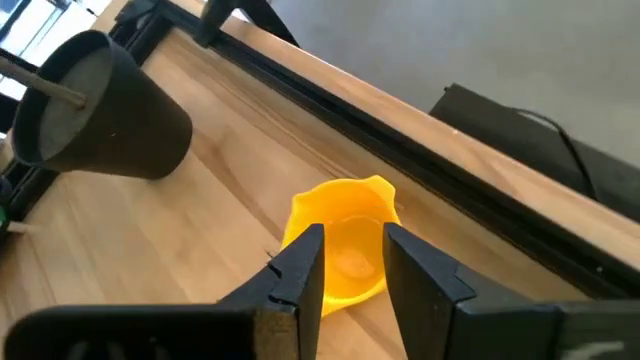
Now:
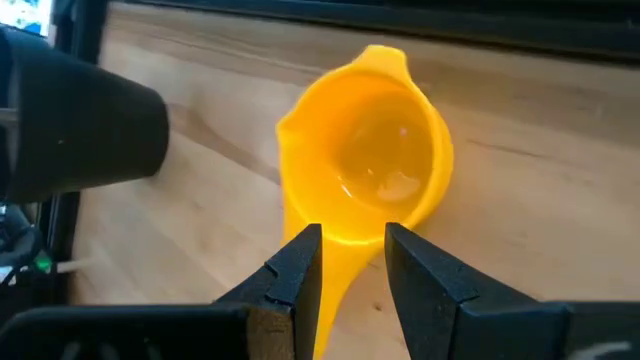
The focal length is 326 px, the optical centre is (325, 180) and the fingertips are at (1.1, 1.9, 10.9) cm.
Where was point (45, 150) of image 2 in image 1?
[96, 137]
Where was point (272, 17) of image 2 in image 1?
[308, 110]
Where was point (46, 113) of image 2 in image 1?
[113, 110]
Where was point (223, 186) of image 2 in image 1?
[219, 213]
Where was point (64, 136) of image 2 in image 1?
[118, 130]
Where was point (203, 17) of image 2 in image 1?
[251, 79]
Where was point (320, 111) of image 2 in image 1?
[326, 197]
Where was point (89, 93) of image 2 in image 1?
[147, 103]
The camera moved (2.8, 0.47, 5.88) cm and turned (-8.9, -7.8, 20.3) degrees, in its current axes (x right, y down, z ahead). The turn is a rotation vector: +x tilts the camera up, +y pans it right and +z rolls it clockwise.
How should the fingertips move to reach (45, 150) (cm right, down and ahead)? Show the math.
Same point in image 1: (96, 137)
Lens distortion: small
With the camera's turn undone = (96, 137) rotated by (8.9, 7.8, -20.3) degrees = (145, 161)
Parallax in x = 145 − 45 = 100 px
Pixels from centre = 145 − 325 = -180 px
Depth = (focal length × move right − pixels from centre × move ahead) / parallax = (326 × 2.8 − (-180) × 5.88) / 100 = (912.8 − (-1058.4)) / 100 = 1971.2 / 100 = 19.7 cm
Right of the camera ≈ -17.2 cm
Down from the camera ≈ -1.9 cm
Offset = (right, down, depth) − fingertips = (-17.2, -1.9, 19.7) − (1.1, 1.9, 10.9) = (-18.3, -3.8, 8.8) cm
Would the fingertips close on that exact spot? no
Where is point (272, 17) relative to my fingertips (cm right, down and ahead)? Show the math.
Same point in image 1: (308, 110)
Lens distortion: small
With the camera's turn undone = (308, 110) rotated by (8.9, 7.8, -20.3) degrees = (318, 59)
Parallax in x = 318 − 272 = 46 px
Pixels from centre = 318 − 325 = -7 px
Depth = (focal length × move right − pixels from centre × move ahead) / parallax = (326 × 2.8 − (-7) × 5.88) / 46 = (912.8 − (-41.16)) / 46 = 953.96 / 46 = 20.7 cm
Right of the camera ≈ -3.4 cm
Down from the camera ≈ -10.5 cm
Offset = (right, down, depth) − fingertips = (-3.4, -10.5, 20.7) − (1.1, 1.9, 10.9) = (-4.5, -12.4, 9.8) cm
Would the fingertips close on that exact spot? no
